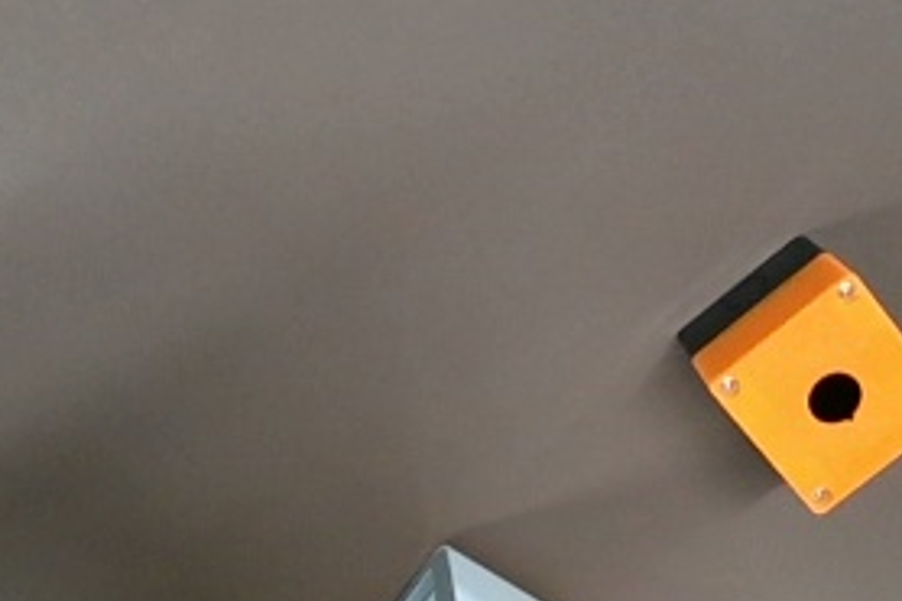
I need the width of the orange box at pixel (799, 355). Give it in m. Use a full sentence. To fit around the orange box at pixel (799, 355), the fingers should spread 0.071m.
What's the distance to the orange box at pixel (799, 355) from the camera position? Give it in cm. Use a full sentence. The depth of the orange box at pixel (799, 355) is 48.7cm.
